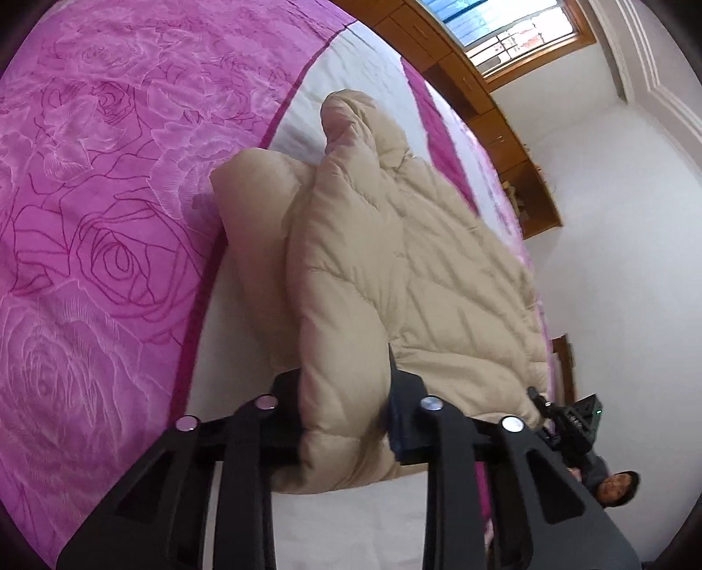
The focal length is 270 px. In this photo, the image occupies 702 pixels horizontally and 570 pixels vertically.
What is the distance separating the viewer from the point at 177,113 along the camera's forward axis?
144mm

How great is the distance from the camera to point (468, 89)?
1.565 metres

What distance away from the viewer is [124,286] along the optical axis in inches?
3.85

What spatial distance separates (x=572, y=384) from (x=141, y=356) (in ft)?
5.238

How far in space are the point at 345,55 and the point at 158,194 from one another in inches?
20.11

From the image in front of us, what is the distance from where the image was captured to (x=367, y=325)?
101mm

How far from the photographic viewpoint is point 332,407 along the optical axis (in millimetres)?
77

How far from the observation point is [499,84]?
67.40 inches

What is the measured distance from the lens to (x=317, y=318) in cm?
9.2

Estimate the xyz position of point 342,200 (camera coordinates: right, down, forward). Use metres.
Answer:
(-0.003, -0.038, 0.114)

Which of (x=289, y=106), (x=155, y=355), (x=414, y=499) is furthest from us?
(x=289, y=106)

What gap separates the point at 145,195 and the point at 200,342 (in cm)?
9.2

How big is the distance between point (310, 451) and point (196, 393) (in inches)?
2.85

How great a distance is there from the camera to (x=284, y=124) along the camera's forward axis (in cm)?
22.3

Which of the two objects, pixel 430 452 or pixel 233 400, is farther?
pixel 233 400

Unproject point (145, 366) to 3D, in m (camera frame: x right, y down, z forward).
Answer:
(-0.092, 0.036, 0.094)

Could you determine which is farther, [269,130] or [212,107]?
[269,130]
